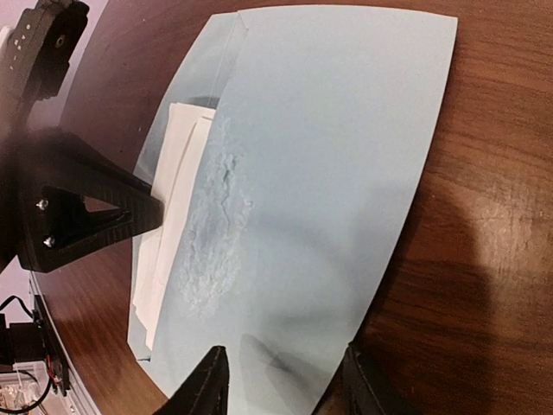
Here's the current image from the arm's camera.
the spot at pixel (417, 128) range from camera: 88mm
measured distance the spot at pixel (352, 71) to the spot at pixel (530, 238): 86mm
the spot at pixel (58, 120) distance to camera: 406mm
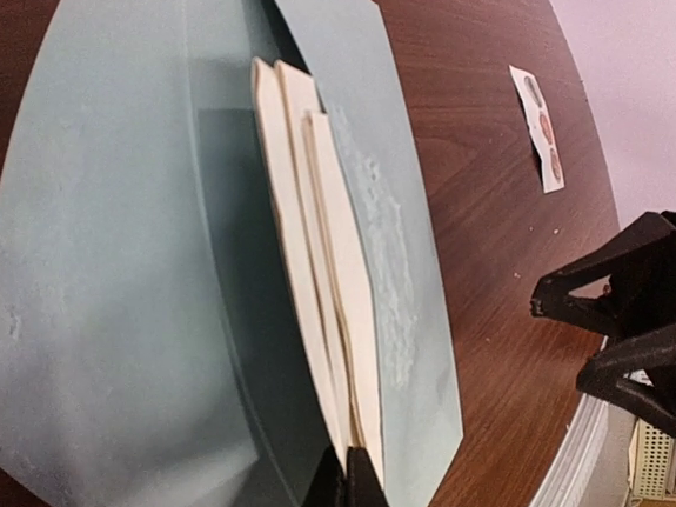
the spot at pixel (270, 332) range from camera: 124mm
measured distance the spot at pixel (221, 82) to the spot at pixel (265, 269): 65mm
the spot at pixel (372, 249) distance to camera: 149mm
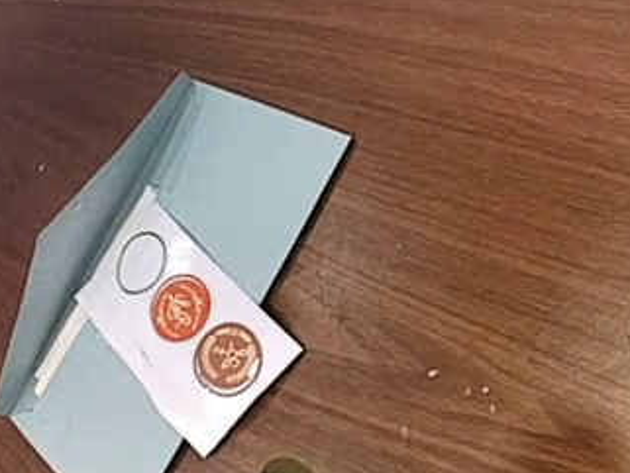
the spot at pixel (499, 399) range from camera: 239mm
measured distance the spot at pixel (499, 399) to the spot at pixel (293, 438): 87mm
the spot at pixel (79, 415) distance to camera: 321mm
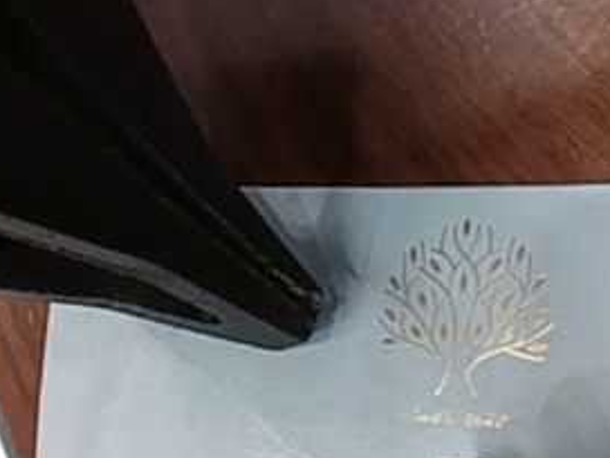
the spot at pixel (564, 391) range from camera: 111mm
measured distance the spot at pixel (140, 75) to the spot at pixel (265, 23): 61mm
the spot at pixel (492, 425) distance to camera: 117mm
